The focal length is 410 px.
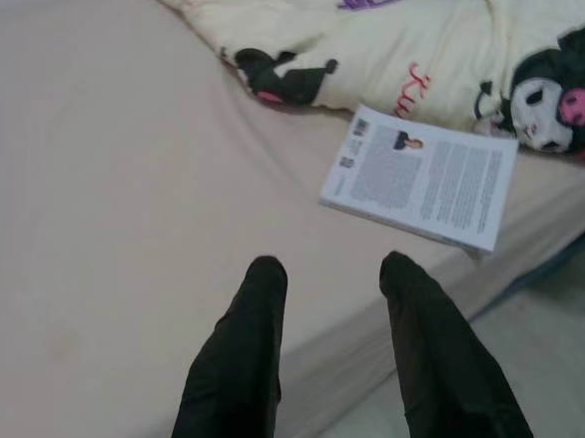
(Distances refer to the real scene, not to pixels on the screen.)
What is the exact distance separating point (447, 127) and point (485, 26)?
0.441ft

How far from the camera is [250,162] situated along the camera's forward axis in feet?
1.666

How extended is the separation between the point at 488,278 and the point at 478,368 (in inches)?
18.20

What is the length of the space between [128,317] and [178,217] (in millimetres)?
123

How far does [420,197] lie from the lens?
454 millimetres

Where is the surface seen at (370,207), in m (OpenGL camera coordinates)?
(0.087, 0.014, -0.452)

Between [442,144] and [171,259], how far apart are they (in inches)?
13.45

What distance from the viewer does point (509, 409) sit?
60mm

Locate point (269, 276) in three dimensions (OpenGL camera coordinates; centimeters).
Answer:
(-0.5, -1.3, -9.2)

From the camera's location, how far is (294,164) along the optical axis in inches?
19.67

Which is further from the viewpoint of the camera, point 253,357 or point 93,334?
point 93,334

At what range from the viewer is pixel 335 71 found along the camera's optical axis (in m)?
0.503

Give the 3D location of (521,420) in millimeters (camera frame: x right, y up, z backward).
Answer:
(34, -30, -60)

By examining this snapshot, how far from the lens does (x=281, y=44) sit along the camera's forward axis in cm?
56.1

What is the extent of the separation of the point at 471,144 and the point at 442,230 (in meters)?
0.123

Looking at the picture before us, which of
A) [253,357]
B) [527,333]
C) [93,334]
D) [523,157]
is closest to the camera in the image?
[253,357]

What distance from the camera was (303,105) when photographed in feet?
1.829

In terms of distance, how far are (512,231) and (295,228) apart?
24.2 centimetres

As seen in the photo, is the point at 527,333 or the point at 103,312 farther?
the point at 527,333

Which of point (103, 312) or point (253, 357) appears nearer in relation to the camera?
point (253, 357)

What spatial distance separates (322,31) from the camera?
562mm

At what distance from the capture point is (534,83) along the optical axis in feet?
1.497

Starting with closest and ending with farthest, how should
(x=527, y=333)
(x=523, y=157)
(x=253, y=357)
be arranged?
(x=253, y=357) → (x=523, y=157) → (x=527, y=333)
